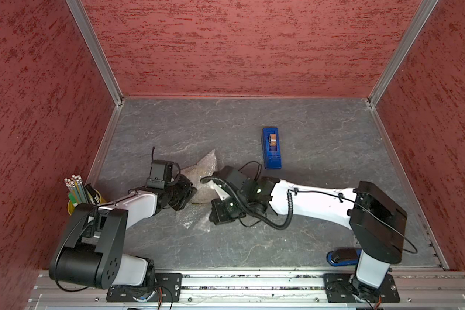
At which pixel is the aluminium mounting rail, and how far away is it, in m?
(198, 288), 0.767 m
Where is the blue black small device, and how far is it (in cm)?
(341, 256), 76.7 cm
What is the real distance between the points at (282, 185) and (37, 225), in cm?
70.7
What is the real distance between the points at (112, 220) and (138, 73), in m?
0.829
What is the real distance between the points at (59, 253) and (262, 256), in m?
0.559
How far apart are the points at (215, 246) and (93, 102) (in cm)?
72.5
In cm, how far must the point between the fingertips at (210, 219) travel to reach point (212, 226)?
7.9
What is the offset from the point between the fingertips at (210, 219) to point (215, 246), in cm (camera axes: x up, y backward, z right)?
-9.4, -2.5, 1.5
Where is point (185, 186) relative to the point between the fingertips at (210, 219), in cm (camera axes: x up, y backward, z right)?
9.1, -3.2, -8.2
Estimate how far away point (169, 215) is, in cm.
89.1
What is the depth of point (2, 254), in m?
0.652
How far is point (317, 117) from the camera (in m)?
1.170
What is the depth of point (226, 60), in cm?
110.4
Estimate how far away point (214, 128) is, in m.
1.131
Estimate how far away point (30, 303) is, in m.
0.735
